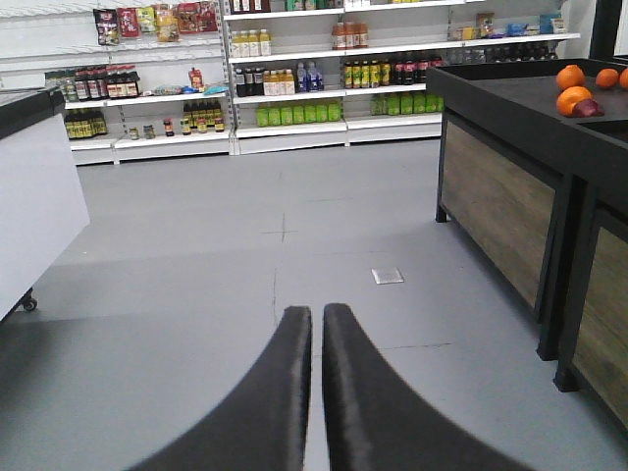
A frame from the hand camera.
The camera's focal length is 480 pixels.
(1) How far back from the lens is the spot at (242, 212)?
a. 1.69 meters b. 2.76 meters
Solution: b.
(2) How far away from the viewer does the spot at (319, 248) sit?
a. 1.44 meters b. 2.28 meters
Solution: b.
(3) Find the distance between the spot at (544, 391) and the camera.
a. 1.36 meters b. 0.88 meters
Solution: a.
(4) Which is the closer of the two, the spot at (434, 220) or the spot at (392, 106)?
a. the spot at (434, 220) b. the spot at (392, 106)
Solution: a.
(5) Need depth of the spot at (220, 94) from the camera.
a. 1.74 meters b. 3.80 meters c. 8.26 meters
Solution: b.
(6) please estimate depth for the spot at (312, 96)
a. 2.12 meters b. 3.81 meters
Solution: b.
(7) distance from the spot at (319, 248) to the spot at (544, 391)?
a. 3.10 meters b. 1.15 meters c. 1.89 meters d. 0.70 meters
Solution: b.
